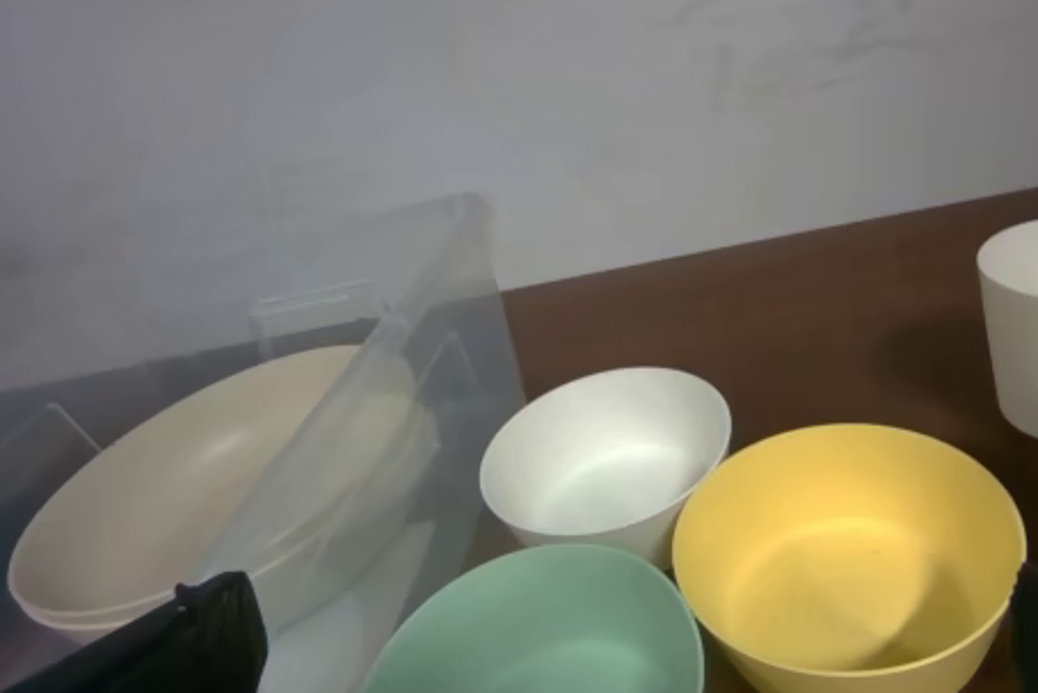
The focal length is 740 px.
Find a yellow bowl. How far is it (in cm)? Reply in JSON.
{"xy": [849, 534], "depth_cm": 31.7}
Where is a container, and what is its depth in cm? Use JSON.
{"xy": [540, 664], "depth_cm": 29.6}
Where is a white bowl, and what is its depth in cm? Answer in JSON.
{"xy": [595, 460], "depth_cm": 40.2}
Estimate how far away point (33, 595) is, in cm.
31.8
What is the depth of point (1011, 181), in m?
0.568
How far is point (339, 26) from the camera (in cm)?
55.8
